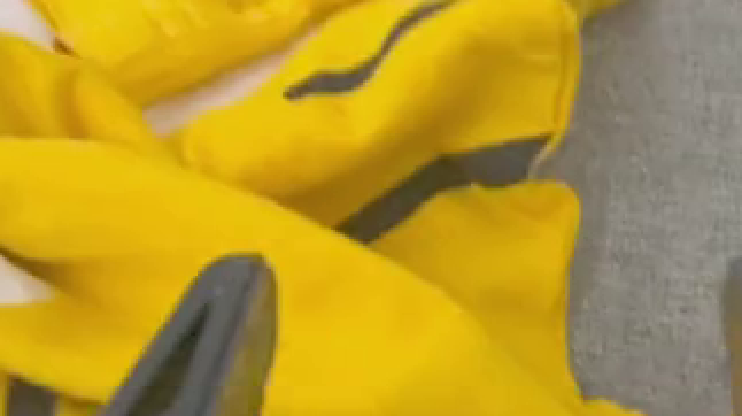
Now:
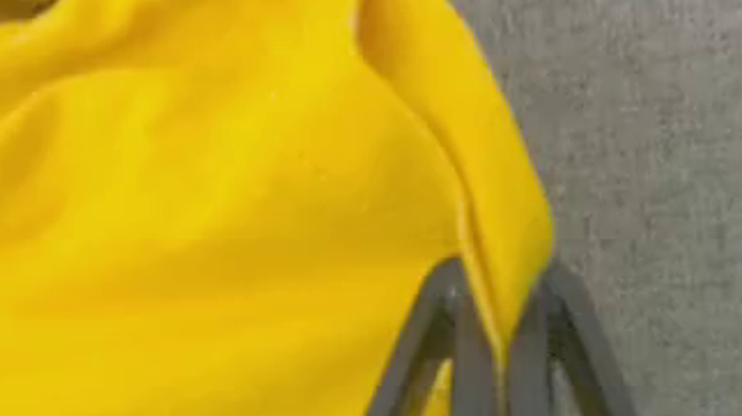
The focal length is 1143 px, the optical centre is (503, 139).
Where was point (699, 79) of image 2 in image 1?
out of view
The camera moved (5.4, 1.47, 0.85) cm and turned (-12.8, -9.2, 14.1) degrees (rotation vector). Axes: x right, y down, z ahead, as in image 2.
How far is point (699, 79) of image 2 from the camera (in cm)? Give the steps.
In image 1: out of view, so can't triangulate
Depth: about 14.7 cm
